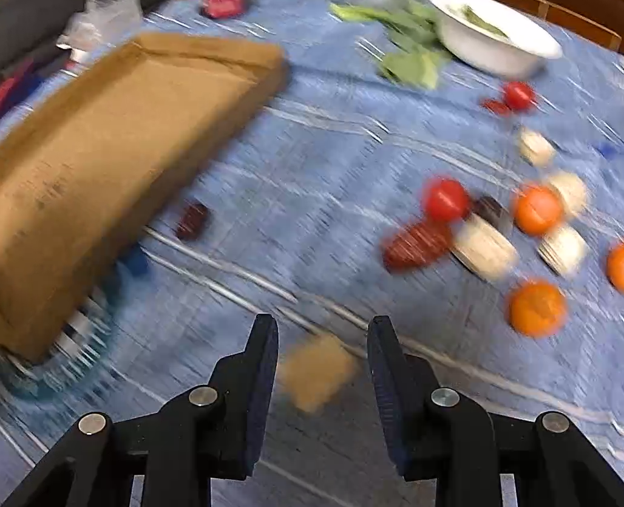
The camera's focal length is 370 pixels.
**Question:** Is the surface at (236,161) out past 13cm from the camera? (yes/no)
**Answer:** Yes

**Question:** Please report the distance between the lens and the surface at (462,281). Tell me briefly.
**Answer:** Roughly 20cm.

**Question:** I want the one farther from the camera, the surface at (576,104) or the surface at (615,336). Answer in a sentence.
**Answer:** The surface at (576,104) sits farther back.

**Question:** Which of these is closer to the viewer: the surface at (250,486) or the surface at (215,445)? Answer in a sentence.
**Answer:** The surface at (215,445) is closer.

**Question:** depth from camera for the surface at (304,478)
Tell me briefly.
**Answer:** Roughly 15cm.

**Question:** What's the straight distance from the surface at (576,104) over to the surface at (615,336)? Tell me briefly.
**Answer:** Around 26cm.

